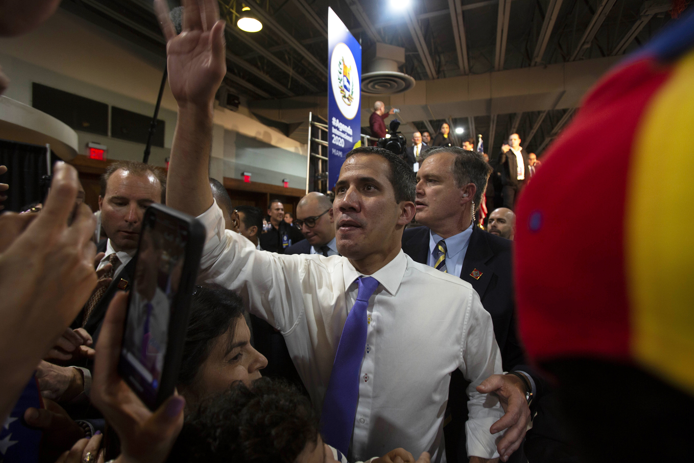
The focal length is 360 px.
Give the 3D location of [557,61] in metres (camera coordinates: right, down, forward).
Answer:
(5.69, -4.59, 9.99)

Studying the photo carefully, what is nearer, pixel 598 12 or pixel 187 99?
pixel 187 99

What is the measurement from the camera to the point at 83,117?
6.49 m

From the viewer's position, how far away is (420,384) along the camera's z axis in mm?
1422

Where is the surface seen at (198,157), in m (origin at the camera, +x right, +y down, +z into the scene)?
(-0.42, -0.21, 1.02)

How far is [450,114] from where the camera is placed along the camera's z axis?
10.6m

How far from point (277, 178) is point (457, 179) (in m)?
9.72

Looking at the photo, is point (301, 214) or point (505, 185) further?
point (505, 185)

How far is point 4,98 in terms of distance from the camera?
4094 mm

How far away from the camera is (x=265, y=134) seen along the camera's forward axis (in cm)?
1134

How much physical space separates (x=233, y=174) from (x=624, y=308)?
1037 centimetres

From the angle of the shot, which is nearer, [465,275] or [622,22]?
[465,275]

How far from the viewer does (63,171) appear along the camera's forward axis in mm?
483

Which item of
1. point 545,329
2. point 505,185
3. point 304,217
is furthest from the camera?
point 505,185

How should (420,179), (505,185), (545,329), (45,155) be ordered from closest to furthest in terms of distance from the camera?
1. (545,329)
2. (420,179)
3. (45,155)
4. (505,185)

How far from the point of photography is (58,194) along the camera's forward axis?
0.47 metres

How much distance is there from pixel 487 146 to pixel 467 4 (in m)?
9.70

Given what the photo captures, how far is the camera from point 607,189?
0.25 meters

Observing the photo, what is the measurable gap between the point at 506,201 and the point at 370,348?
5.62m

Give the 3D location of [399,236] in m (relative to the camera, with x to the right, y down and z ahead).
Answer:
(0.25, 0.02, 1.74)

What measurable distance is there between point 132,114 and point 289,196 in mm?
5787

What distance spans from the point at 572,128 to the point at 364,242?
1.26 m

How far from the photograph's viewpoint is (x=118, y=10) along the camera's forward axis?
6.83 m
